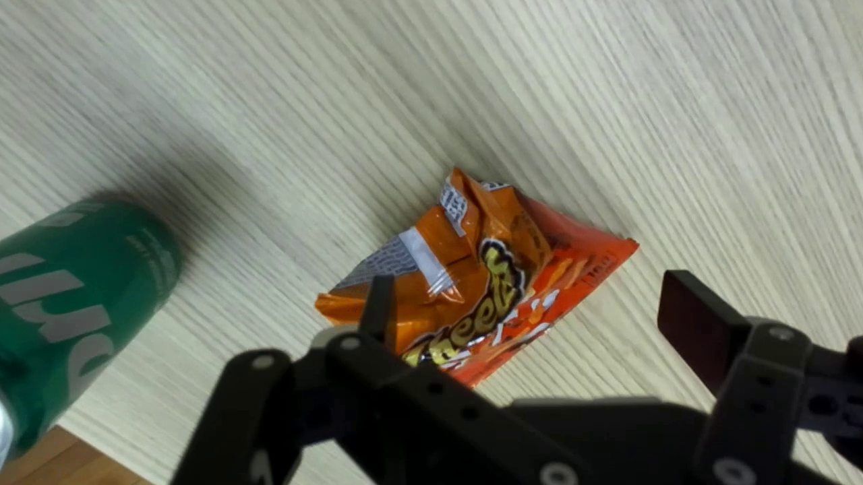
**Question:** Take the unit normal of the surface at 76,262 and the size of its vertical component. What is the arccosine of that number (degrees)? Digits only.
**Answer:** 89

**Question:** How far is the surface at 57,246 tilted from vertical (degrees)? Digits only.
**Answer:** 1

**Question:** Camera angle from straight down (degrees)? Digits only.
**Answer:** 24

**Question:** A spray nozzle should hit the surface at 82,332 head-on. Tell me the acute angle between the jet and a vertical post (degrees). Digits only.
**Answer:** 87

